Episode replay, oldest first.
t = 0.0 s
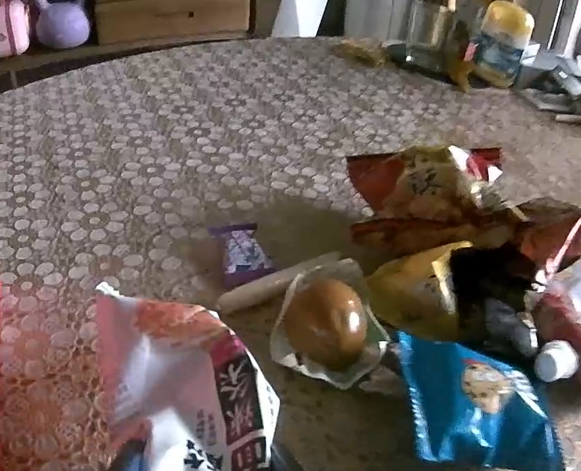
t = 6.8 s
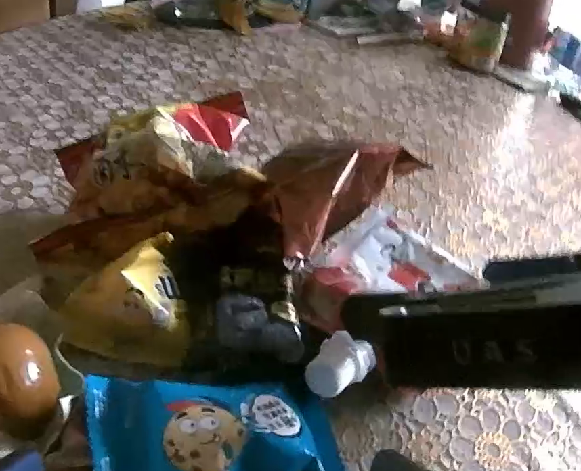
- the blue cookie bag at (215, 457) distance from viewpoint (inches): 5.5
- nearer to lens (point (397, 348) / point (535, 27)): point (397, 348)
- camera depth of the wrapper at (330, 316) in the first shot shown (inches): 9.1
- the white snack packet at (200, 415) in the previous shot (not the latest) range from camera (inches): 5.6
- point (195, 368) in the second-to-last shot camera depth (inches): 6.1
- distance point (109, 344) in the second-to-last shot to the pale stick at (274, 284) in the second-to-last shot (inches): 4.6
